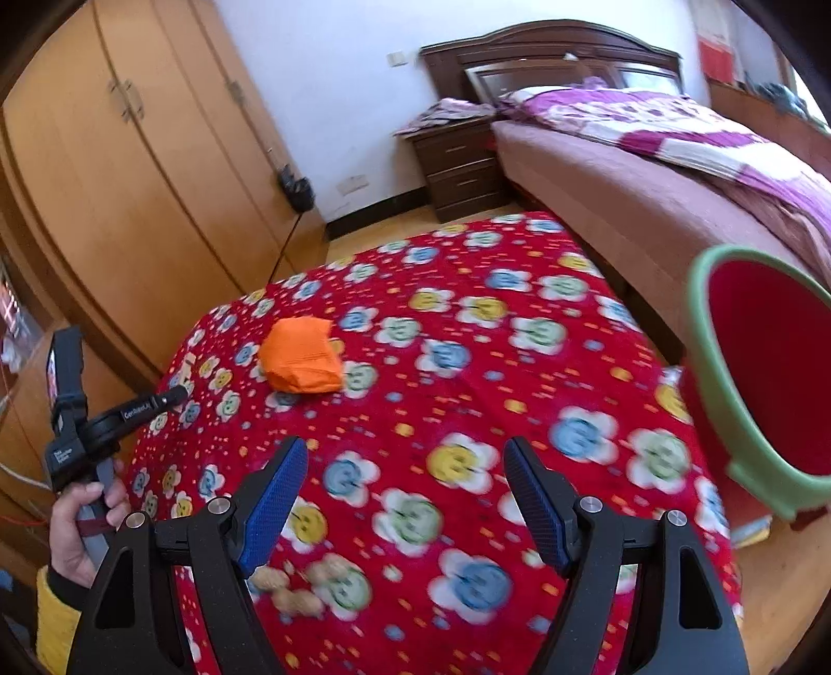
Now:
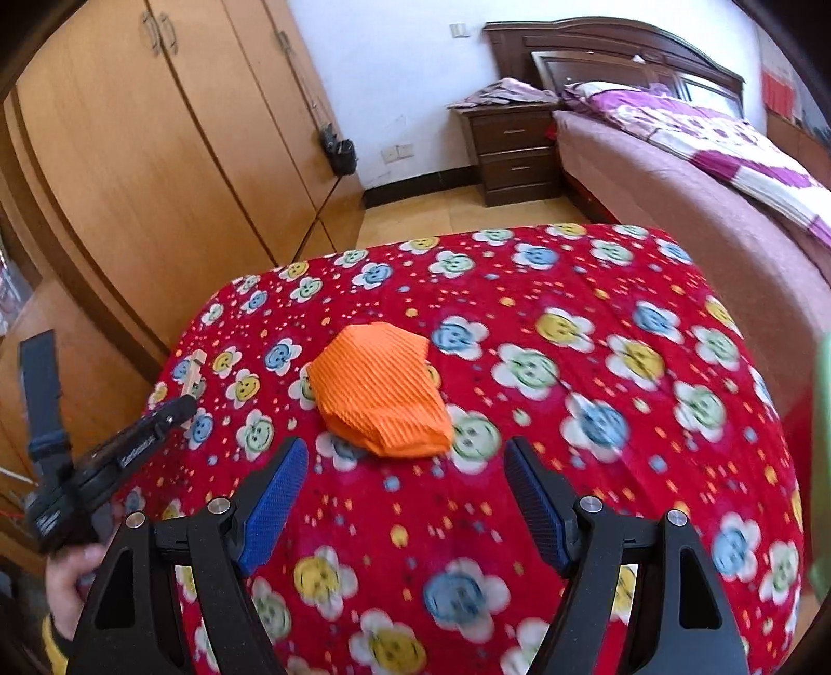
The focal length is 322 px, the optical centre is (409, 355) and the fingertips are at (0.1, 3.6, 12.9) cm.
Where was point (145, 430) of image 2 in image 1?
[143, 399]
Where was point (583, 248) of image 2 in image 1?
[459, 241]
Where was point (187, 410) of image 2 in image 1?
[179, 397]
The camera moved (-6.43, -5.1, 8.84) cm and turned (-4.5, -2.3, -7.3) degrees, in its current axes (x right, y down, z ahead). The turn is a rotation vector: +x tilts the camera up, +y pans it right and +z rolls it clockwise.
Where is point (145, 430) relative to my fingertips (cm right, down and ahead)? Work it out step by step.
In image 1: (143, 399)
Lens distortion: too large to triangulate
Depth ≈ 13.8 cm
Right of the camera ≈ -15.6 cm
Down from the camera ≈ 4.5 cm
From the fingertips = (right, down, depth) - fingertips = (-15.6, 4.5, 13.8) - (0.1, 3.6, 12.9) = (-15.7, 0.9, 0.9) cm
Between the fingers? no
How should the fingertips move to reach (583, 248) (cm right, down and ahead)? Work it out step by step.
In image 1: (459, 241)
Lens distortion: too large to triangulate
Depth ≈ 24.0 cm
Right of the camera ≈ 15.3 cm
Down from the camera ≈ -9.3 cm
From the fingertips = (right, down, depth) - fingertips = (15.3, -9.3, 24.0) - (0.1, 3.6, 12.9) = (15.2, -12.9, 11.1) cm
Between the fingers? no
